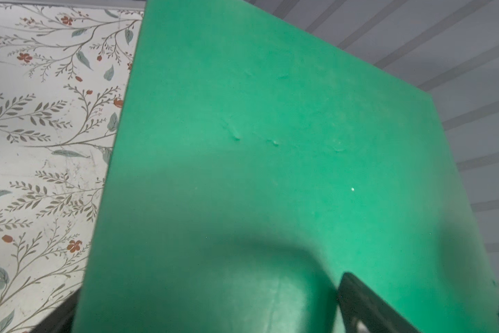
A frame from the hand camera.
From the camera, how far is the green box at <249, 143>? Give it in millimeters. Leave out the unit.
106
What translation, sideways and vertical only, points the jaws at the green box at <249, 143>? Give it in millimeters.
13 right, 44 up
